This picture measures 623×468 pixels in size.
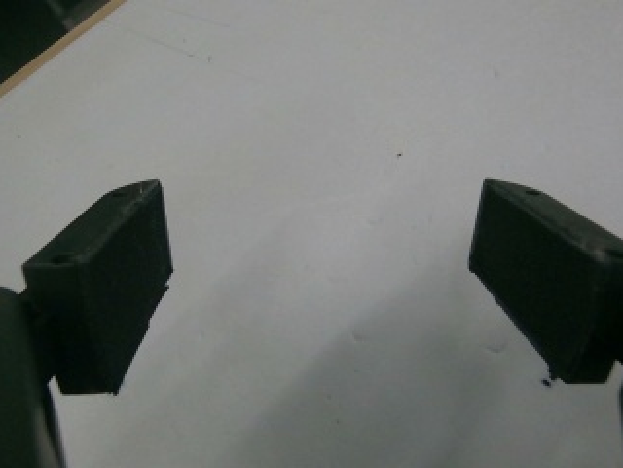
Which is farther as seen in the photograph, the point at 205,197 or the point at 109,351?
the point at 205,197

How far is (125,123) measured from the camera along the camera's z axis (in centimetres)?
23.3

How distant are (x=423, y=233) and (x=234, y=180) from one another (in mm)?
83

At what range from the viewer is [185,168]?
193 mm

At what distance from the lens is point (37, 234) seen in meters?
0.199

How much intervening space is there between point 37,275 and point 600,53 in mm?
188

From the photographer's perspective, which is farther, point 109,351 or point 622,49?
point 622,49

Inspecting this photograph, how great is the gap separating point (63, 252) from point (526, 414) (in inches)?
4.15

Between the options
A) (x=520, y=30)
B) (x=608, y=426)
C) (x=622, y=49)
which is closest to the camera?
(x=608, y=426)

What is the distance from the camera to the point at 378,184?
152 millimetres

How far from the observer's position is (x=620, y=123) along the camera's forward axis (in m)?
0.136

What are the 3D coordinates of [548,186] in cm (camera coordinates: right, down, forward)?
(7.3, -1.5, 13.2)

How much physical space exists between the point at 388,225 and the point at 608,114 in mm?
80

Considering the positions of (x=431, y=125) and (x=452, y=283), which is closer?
(x=452, y=283)

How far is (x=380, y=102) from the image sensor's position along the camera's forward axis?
0.579 feet

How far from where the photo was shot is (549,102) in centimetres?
15.0

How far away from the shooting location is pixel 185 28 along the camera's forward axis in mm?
280

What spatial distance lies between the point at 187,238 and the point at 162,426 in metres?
0.070

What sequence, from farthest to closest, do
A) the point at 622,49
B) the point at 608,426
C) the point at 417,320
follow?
the point at 622,49, the point at 417,320, the point at 608,426

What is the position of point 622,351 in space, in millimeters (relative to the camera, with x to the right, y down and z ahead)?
(52, 20, 72)

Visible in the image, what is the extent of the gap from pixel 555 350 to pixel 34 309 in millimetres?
93

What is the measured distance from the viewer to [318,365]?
0.122 meters

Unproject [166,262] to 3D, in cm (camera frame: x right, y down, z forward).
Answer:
(-3.6, 0.7, 10.4)
